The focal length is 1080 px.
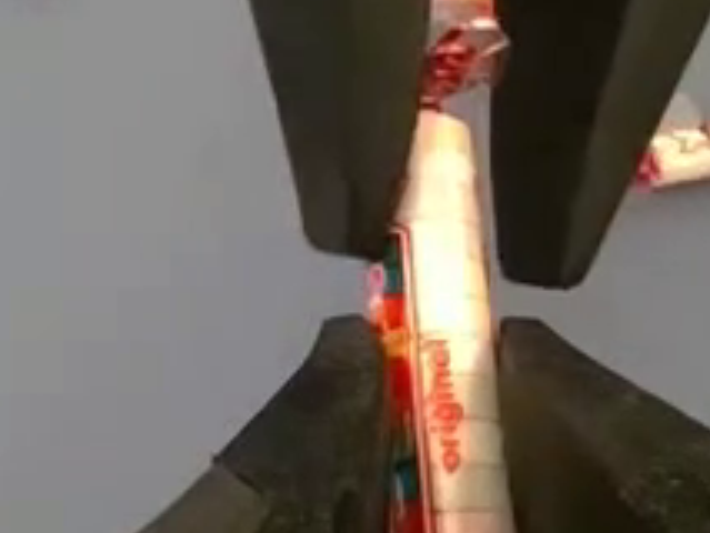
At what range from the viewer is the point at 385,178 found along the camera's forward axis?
10.3cm

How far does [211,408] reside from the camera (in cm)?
22.4

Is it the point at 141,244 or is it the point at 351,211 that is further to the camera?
the point at 141,244

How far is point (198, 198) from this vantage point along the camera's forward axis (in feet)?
0.811

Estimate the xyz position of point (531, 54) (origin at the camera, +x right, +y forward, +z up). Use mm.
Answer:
(20, 123, 24)

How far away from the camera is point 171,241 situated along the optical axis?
0.792 ft

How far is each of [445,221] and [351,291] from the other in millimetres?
139

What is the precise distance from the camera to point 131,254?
239 millimetres

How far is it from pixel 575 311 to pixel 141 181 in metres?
0.103

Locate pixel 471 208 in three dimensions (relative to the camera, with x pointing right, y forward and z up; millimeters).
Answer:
(11, 104, 6)

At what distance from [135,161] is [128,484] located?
0.251ft

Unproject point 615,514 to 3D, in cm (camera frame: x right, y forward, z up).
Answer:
(1.7, 7.1, -1.6)

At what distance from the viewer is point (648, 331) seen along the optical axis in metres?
0.241

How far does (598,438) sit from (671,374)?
0.545ft

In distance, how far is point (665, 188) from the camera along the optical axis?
0.852 ft

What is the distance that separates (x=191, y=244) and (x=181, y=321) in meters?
0.019

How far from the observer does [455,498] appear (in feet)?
0.295

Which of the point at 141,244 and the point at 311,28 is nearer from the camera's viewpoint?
the point at 311,28

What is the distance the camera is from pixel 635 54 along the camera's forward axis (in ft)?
0.359
